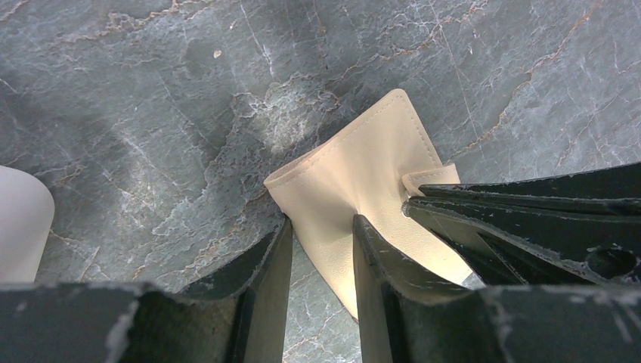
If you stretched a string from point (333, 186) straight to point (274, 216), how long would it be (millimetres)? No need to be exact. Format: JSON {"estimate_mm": 32}
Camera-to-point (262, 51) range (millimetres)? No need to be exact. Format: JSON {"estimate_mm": 132}
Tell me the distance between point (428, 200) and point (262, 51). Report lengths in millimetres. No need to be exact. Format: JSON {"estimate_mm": 91}
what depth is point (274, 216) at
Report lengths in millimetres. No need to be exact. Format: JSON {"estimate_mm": 150}
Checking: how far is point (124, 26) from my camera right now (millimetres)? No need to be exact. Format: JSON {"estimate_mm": 116}
